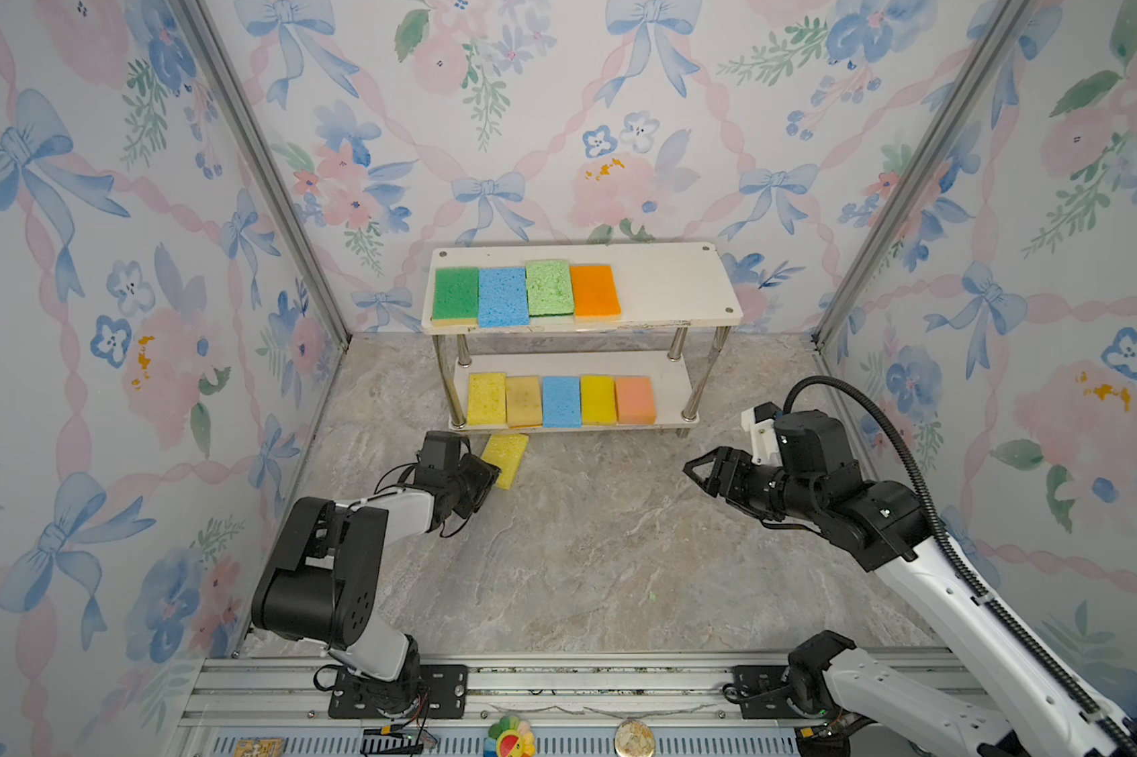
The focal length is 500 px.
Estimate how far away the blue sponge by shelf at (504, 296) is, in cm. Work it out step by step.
Actual size ≈ 7.7 cm
Opposite edges: (479, 297), (528, 295)
Size in pixels = √((528 - 479)² + (297 - 295)²) = 49 px
Distance from the camera = focal length × actual size / size in pixels = 500 × 7.7 / 49 = 78.6 cm
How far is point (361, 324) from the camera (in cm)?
124.7
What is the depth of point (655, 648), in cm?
79.8
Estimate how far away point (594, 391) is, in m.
1.018
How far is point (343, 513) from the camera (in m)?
0.522
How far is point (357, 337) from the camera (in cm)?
124.9
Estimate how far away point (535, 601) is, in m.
0.845
